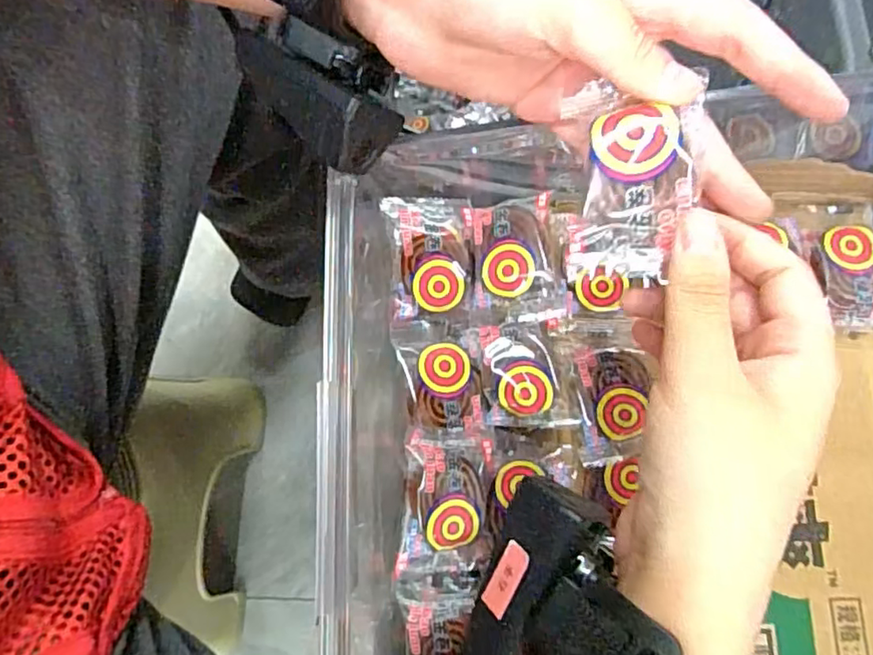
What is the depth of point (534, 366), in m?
0.295
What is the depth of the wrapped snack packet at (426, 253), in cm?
31.2
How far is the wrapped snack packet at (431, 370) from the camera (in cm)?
30.7
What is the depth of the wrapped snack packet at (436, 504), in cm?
29.3
